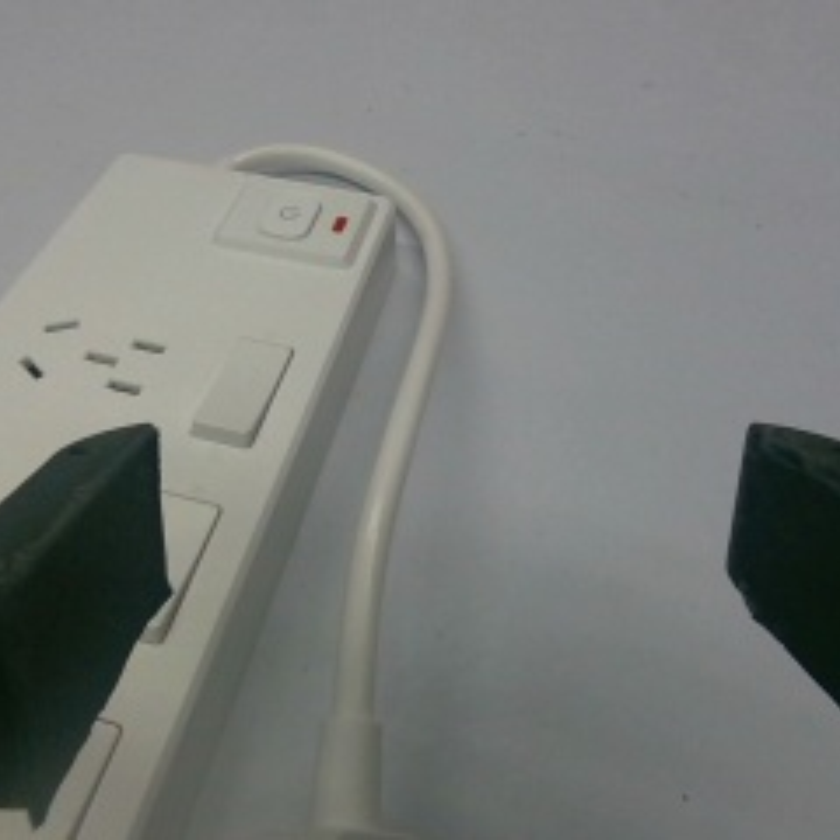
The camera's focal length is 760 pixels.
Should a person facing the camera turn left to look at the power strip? No
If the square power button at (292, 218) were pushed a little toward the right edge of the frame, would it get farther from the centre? No
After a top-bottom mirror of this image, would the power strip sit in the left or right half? Left
